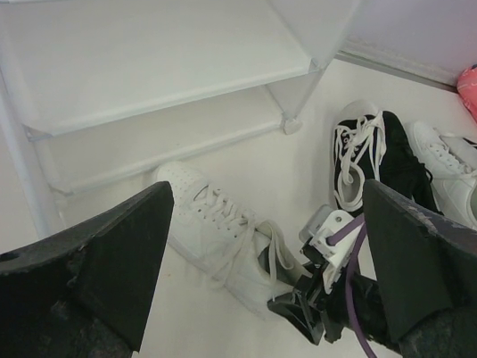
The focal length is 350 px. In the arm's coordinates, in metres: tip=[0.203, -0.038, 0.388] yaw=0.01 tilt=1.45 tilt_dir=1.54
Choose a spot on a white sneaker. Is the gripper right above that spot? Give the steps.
White sneaker: at (218, 237)
Spot straight below the gripper: (176, 304)
Gap right in the image: about 0.039 m
Gap up in the image: about 0.076 m
Image right, in the arm's axes = (cos(yaw), sin(yaw)) = (cos(0.01), sin(0.01)) = (1.000, 0.010)
Image up, in the arm's axes = (-sin(yaw), cos(yaw)) = (-0.010, 1.000)
Move = gap right * image right + gap up * image up = 0.039 * (1.000, 0.010) + 0.076 * (-0.010, 1.000) = (0.038, 0.076) m
Target = tip + move = (0.203, -0.038) + (0.038, 0.076) = (0.241, 0.038) m
Length of the move = sqrt(0.038^2 + 0.076^2) = 0.085 m
Lined up (within 0.02 m)? 0.085 >= 0.02, so no
